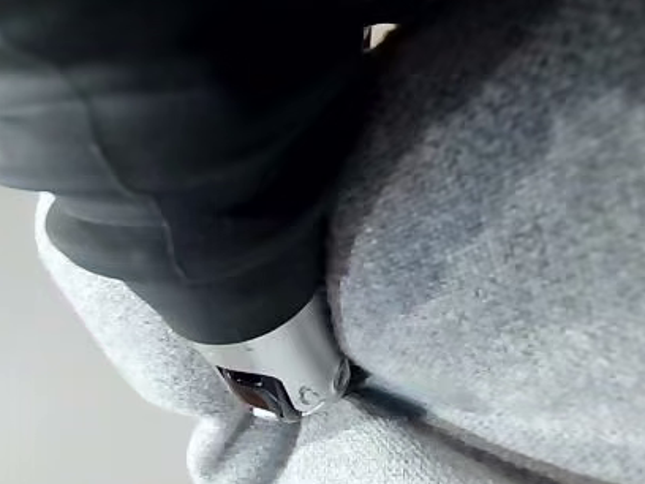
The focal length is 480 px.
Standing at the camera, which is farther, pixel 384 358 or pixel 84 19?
pixel 384 358

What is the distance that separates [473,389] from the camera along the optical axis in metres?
0.069

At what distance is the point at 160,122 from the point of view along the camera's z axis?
48 mm

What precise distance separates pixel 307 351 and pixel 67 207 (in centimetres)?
4.4

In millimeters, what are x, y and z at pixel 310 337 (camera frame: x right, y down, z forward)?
(-2, 17, 82)

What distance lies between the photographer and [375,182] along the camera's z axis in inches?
2.44

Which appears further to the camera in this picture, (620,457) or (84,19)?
(620,457)

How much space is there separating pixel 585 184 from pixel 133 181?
4.8 centimetres

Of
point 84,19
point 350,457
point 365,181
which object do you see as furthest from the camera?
point 350,457

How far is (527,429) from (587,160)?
4.2 cm

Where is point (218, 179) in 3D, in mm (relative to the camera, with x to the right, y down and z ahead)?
(-12, -7, 56)

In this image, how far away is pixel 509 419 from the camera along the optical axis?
69mm

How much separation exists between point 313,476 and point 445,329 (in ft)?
0.171

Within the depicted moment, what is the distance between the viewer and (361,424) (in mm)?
92

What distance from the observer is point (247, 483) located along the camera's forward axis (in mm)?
112

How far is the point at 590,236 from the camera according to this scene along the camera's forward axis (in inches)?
2.05

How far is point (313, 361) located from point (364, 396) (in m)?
0.016

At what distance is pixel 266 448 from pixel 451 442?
49mm

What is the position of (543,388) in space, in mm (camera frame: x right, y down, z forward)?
(32, 21, 66)

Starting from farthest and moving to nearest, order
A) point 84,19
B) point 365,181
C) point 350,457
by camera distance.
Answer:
point 350,457 → point 365,181 → point 84,19

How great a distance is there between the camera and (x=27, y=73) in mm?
45

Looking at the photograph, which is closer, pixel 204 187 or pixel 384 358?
pixel 204 187

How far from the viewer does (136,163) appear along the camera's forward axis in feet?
0.166
